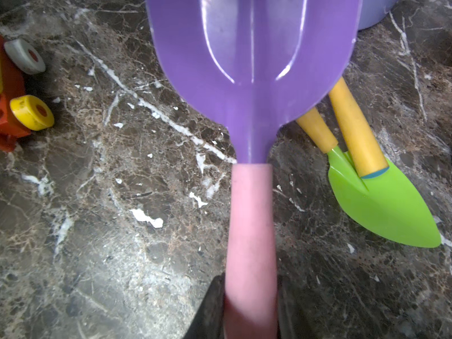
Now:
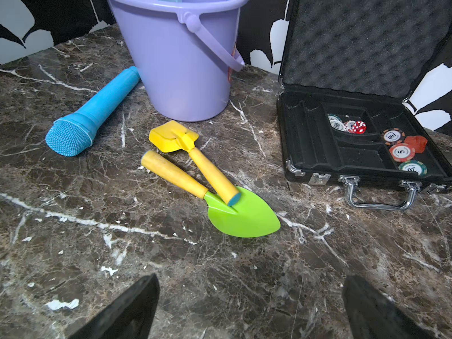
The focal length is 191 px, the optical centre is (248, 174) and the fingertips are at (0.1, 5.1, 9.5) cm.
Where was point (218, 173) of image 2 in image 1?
[366, 127]
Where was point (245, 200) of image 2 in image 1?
[386, 179]
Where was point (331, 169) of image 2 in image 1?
out of view
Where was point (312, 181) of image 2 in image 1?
out of view
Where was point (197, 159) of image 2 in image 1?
[338, 95]
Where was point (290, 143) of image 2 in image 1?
out of view
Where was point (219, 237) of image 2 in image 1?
[335, 216]
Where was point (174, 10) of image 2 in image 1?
out of view
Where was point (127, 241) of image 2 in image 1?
[221, 173]
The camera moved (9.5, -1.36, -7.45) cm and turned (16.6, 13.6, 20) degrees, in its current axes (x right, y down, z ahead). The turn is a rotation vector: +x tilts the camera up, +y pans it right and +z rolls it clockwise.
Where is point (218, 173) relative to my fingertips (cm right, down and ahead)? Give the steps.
Match in image 1: (366, 127)
Lens distortion: small
Corrected for the turn = (366, 127) rotated by (-16.6, -13.6, -20) degrees = (297, 159)
Shift in x = 297 - 218 = 79 px
Pixels from centre = 297 - 248 = 49 px
Depth = (focal length · move right - pixels from centre · move ahead) / shift = (191 · 9.5 - 49 · (-7.45)) / 79 = (1814.5 - (-365.05)) / 79 = 2179.55 / 79 = 27.6 cm
Right of the camera = (x - centre x) · depth / focal length = (218 - 248) · 27.6 / 191 = -4.3 cm
Down from the camera = (y - centre y) · depth / focal length = (173 - 174) · 27.6 / 191 = -0.1 cm
From the fingertips = (right, down, depth) - fingertips = (-4.3, -0.1, 27.6) - (0.1, 5.1, 9.5) = (-4.4, -5.2, 18.1) cm
Between the fingers? no
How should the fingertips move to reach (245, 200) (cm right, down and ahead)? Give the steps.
Match in image 1: (386, 179)
Lens distortion: small
Corrected for the turn = (386, 179) rotated by (-16.6, -13.6, -20) degrees = (331, 195)
Shift in x = 331 - 245 = 86 px
Pixels from centre = 331 - 248 = 83 px
Depth = (focal length · move right - pixels from centre · move ahead) / shift = (191 · 9.5 - 83 · (-7.45)) / 86 = (1814.5 - (-618.35)) / 86 = 2432.85 / 86 = 28.3 cm
Right of the camera ≈ -0.5 cm
Down from the camera ≈ 3.7 cm
From the fingertips = (right, down, depth) - fingertips = (-0.5, 3.7, 28.3) - (0.1, 5.1, 9.5) = (-0.6, -1.4, 18.8) cm
Between the fingers? no
